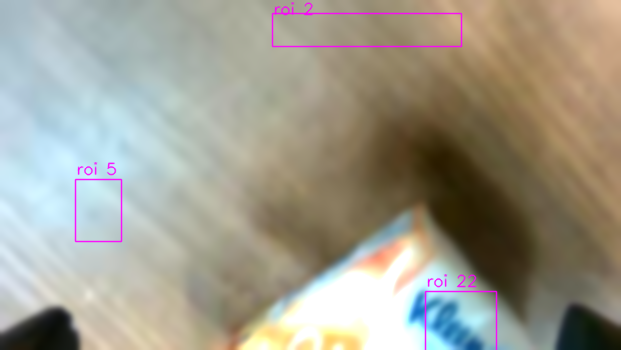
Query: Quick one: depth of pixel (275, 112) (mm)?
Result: roughly 126 mm
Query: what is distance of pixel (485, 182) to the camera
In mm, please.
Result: roughly 126 mm
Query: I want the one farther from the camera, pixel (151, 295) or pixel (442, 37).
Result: pixel (151, 295)
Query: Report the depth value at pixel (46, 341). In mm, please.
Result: roughly 87 mm
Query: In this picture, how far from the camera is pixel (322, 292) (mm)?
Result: roughly 116 mm
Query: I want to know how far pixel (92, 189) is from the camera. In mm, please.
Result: roughly 139 mm
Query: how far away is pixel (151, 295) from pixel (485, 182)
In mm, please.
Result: roughly 103 mm
